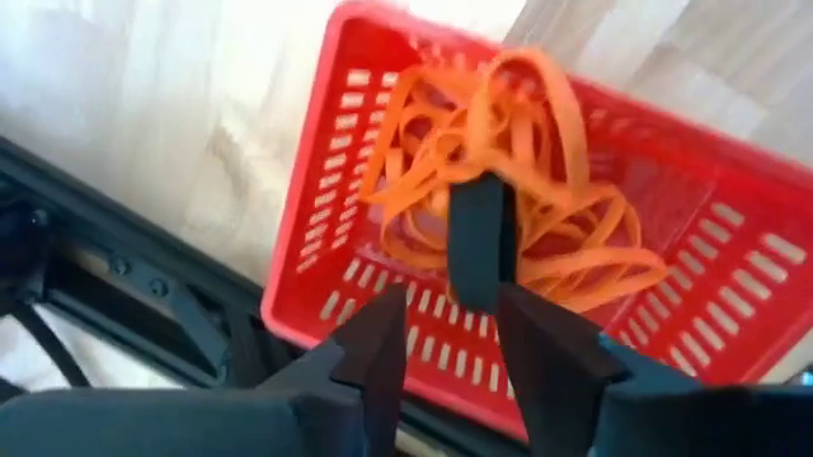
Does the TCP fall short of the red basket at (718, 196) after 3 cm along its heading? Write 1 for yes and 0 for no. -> 1
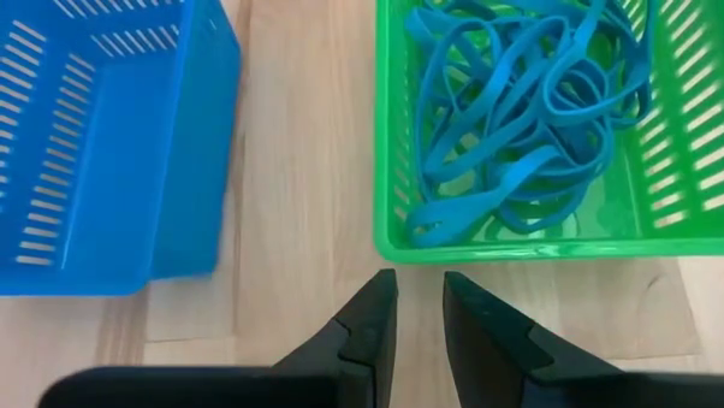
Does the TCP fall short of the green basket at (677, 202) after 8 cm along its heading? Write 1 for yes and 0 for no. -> 0
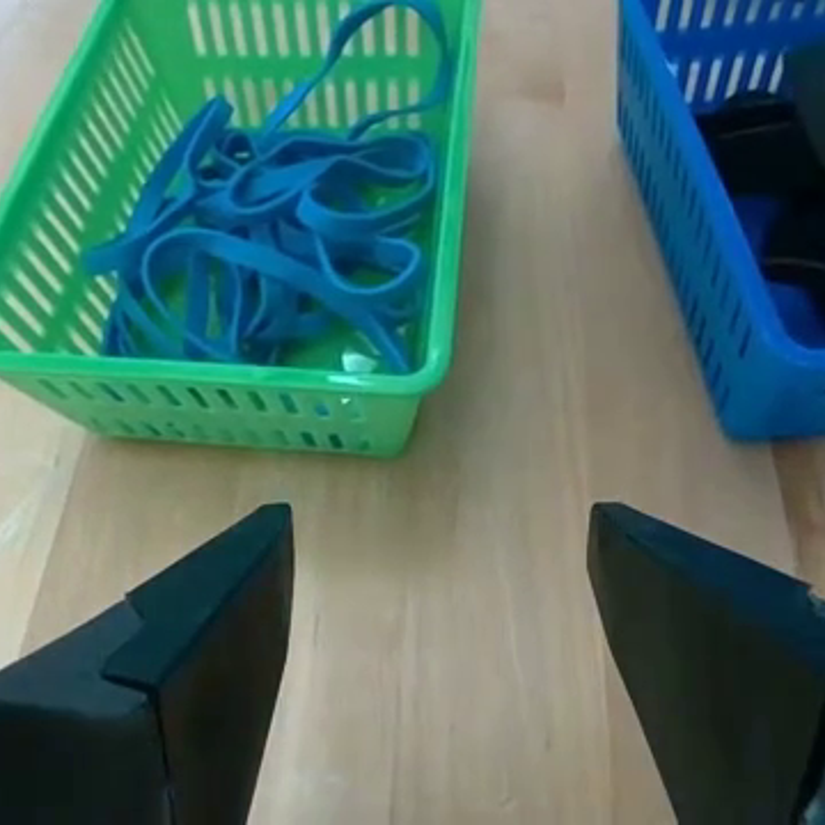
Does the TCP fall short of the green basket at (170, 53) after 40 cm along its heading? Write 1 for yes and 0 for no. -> 0
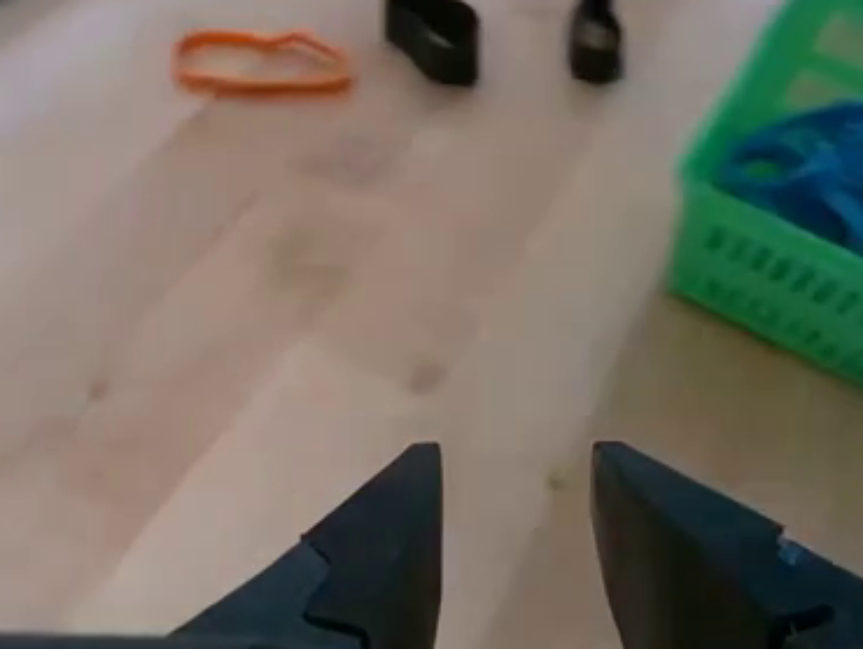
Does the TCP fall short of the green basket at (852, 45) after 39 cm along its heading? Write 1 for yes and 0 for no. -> 0
